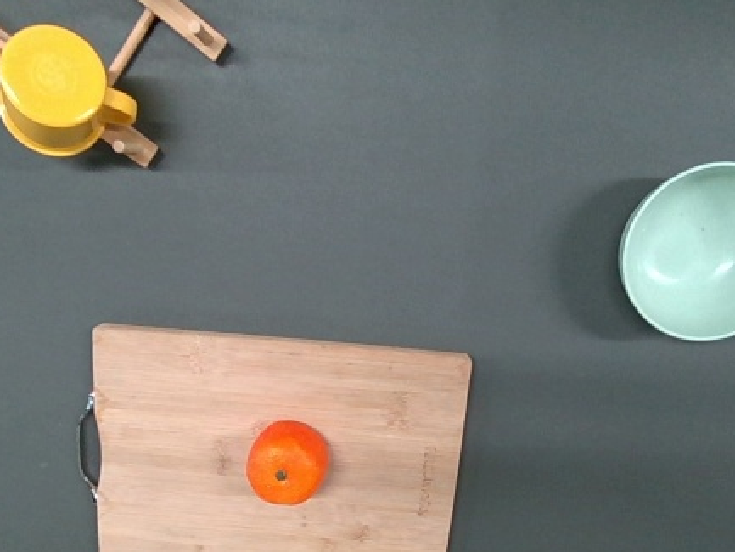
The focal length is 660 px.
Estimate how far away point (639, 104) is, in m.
0.521
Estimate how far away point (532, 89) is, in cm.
52.1
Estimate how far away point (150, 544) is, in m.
0.627
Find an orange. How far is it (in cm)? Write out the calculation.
Pixel: (287, 462)
Endpoints: (288, 420), (288, 505)
Span in pixels = 505 - 420 = 85 px
Physical span: about 7.2 cm
Depth = focal length * physical span / span in pixels = 660 * 7.2 / 85 = 55.9 cm
